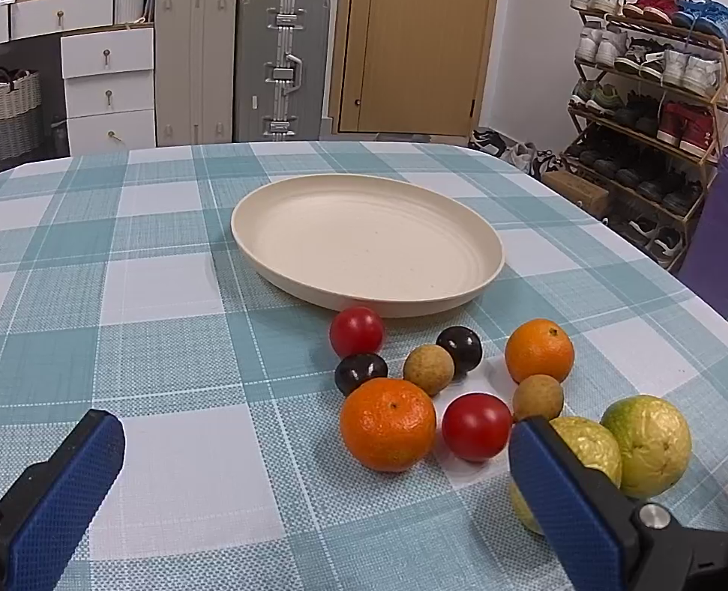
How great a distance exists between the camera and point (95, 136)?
1667 mm

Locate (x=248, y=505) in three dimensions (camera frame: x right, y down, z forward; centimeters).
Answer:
(-5.2, 10.0, 19.7)

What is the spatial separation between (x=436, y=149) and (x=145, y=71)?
4.910 ft

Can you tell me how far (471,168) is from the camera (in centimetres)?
67.9

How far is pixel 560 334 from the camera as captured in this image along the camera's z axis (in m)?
0.281

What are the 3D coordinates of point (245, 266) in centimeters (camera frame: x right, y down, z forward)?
(-9.7, -2.4, 36.9)

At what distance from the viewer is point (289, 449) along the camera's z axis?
0.230m

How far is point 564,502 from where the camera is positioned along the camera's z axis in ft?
0.268

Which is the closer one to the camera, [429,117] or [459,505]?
[459,505]

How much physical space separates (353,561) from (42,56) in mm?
2160

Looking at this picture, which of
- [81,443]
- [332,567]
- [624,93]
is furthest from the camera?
[624,93]

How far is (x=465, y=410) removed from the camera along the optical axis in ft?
0.752

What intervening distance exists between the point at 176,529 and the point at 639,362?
351mm

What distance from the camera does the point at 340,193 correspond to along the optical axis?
0.478m

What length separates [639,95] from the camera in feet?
5.631

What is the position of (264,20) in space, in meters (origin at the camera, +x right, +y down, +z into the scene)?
(-0.387, -1.137, 1.629)

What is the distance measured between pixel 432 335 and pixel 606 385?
0.453 feet

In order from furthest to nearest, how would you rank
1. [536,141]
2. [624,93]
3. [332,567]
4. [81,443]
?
[536,141] → [624,93] → [332,567] → [81,443]

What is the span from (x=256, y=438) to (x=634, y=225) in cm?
204.8

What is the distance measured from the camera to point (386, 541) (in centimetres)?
19.2

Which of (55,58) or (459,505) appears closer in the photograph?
(459,505)

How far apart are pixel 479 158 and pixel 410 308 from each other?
1.696 ft

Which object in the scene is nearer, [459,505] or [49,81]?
[459,505]
